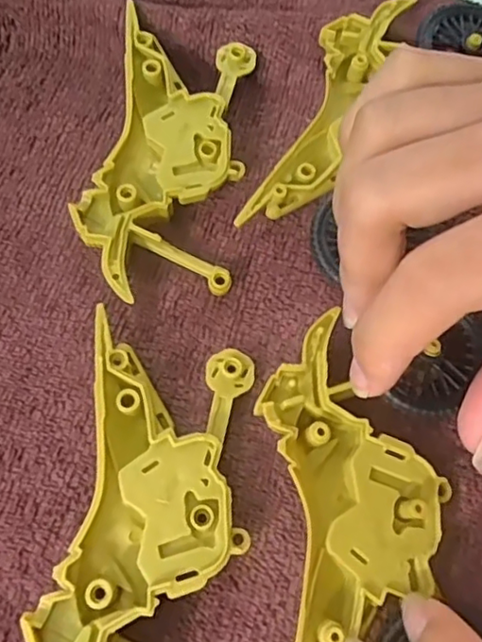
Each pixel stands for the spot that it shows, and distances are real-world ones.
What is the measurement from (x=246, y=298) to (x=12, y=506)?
9.0 cm

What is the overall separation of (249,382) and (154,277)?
4.7 centimetres

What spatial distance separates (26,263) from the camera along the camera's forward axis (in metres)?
0.19

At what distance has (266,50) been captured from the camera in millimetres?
215

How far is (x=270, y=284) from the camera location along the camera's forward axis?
193mm

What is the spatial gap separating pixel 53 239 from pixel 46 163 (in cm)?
3.0

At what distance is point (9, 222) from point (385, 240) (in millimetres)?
124

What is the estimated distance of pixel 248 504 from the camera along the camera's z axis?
0.17 metres

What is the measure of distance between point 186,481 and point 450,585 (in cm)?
7.4

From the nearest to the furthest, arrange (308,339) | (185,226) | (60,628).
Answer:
(60,628)
(308,339)
(185,226)

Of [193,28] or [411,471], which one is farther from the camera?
[193,28]

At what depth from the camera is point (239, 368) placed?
0.18 meters

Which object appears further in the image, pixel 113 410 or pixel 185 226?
pixel 185 226

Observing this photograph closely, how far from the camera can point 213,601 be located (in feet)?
0.53

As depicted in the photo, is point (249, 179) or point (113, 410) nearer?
point (113, 410)

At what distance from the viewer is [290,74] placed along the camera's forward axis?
21.7 cm

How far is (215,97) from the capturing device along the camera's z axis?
20.0cm

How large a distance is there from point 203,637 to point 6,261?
12.4cm

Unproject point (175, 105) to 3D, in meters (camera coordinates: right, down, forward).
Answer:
(-0.022, -0.073, 0.200)

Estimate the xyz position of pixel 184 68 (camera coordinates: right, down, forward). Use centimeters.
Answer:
(-2.1, -9.4, 21.9)

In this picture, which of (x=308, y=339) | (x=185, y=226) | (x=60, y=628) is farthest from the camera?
(x=185, y=226)

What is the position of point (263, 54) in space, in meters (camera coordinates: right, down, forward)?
(0.008, -0.098, 0.215)

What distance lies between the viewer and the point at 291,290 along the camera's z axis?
19.3cm
